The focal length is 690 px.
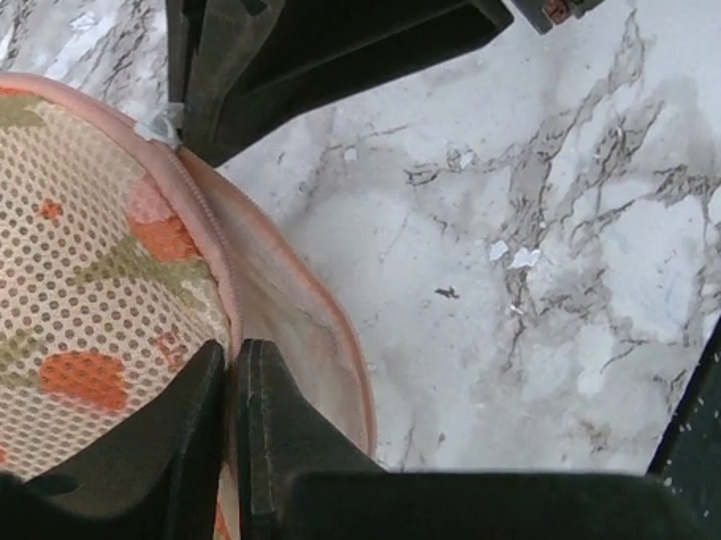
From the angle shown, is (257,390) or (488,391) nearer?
(257,390)

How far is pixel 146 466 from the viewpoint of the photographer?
0.252ft

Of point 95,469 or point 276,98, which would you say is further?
point 276,98

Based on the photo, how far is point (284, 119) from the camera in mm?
165

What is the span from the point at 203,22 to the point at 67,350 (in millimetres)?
83

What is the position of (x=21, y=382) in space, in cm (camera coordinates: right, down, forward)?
(-8.2, 2.7, 15.7)

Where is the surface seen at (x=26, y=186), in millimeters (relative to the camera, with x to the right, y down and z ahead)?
(-81, -20, 157)

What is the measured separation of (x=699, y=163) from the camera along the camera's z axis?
28.8 centimetres

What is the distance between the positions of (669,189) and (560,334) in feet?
0.24

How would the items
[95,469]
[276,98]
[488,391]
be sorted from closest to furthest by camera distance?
[95,469], [276,98], [488,391]

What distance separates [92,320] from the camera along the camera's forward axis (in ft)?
0.51

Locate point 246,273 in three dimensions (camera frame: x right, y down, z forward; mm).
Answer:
(-26, 1, 152)

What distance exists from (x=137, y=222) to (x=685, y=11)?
0.836ft

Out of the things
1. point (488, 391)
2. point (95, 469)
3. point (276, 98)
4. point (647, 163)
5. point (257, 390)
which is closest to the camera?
point (95, 469)

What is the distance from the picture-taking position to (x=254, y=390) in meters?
0.11

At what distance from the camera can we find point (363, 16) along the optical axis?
128mm

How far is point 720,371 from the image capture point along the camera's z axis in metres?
0.27

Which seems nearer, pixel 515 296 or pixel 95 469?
pixel 95 469

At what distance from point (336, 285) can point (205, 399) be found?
15.7 cm

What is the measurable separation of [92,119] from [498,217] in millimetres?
166

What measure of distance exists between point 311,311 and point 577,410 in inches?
5.32

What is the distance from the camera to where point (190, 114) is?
148mm

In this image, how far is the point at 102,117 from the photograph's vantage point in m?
0.15
